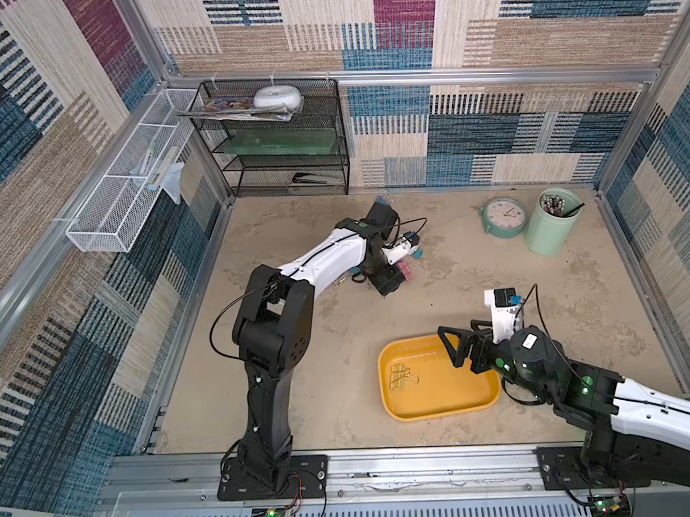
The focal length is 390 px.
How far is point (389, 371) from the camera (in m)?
0.870
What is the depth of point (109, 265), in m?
0.773
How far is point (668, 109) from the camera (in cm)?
95.8
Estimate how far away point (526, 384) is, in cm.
61.4
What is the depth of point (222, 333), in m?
0.949
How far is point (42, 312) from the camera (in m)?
0.626
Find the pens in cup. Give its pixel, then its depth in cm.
(556, 206), 95.1 cm
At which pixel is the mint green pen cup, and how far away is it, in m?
(548, 234), 1.033 m
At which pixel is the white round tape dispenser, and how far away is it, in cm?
(272, 98), 91.0 cm
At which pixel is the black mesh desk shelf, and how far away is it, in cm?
(284, 137), 109.3 cm
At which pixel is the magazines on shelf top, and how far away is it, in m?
(238, 107), 0.933 m
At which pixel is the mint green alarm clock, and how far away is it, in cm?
(500, 217), 112.5 cm
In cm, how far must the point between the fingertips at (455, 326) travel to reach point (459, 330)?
9.0
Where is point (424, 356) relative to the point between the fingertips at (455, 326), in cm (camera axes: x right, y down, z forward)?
-5.0, 10.2, 13.5
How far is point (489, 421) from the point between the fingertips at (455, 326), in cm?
23.0
